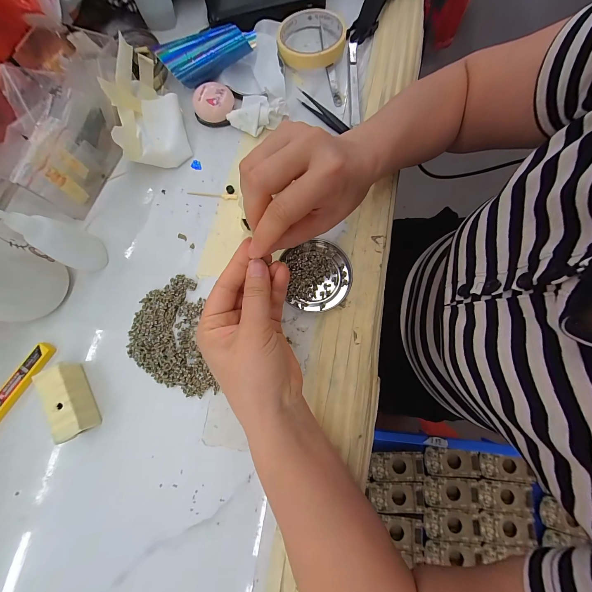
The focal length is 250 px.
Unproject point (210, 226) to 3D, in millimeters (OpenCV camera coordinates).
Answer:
(-97, -78, 287)

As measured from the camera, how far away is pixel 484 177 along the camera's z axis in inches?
18.26

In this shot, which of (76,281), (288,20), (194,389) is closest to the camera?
(194,389)

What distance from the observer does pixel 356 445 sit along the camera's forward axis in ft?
0.774

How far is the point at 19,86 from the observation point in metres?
0.257

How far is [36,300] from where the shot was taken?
0.248 meters

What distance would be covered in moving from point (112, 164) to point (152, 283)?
6.34 inches

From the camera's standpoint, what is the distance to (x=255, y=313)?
0.566ft

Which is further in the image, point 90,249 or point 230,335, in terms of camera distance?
point 90,249

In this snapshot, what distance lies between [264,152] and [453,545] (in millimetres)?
679

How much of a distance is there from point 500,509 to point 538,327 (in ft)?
1.654

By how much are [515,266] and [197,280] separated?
0.956 feet

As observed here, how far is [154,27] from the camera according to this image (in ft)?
1.150

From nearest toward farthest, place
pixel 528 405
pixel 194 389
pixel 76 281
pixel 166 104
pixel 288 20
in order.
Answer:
pixel 528 405
pixel 194 389
pixel 76 281
pixel 166 104
pixel 288 20

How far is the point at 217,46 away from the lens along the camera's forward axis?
29.2 centimetres

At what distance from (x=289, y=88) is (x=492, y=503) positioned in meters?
0.756

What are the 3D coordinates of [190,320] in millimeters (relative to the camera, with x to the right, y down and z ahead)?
(-109, 26, 262)

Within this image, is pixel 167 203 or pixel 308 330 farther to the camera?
pixel 167 203

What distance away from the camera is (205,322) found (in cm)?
18.8

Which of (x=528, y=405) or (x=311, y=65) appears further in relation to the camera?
(x=311, y=65)

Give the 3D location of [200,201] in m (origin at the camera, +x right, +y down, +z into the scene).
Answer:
(-0.111, -0.110, 0.294)

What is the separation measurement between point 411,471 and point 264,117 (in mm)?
624

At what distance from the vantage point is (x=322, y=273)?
0.885ft
